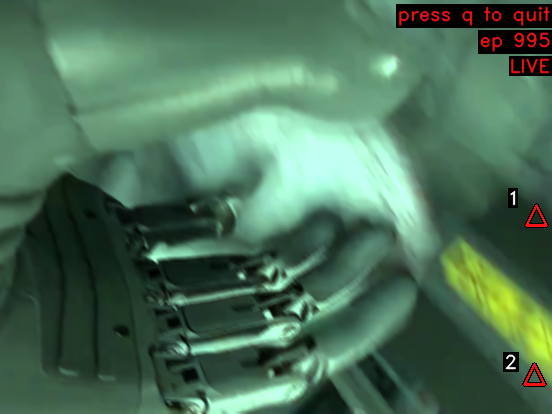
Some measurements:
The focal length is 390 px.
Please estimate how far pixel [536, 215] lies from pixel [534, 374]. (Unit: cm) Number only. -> 10.1
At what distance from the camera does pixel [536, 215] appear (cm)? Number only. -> 25.3
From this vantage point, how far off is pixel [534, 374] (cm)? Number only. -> 22.7
